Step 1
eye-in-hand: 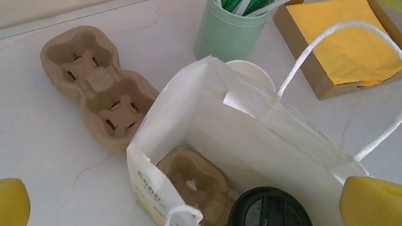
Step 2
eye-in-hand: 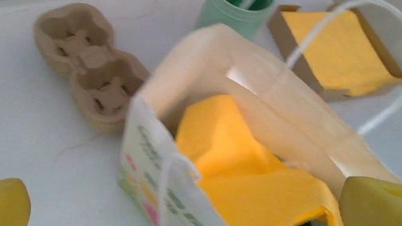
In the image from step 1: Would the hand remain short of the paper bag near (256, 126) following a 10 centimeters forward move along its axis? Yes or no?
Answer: yes
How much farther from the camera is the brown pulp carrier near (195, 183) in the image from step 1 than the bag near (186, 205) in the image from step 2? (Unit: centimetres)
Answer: 23.7 centimeters
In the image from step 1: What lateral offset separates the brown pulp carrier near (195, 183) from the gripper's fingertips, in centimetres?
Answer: 2.1 centimeters right
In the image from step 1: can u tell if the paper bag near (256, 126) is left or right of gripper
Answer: right
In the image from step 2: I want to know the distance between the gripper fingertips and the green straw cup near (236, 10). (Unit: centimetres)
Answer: about 39.9 centimeters
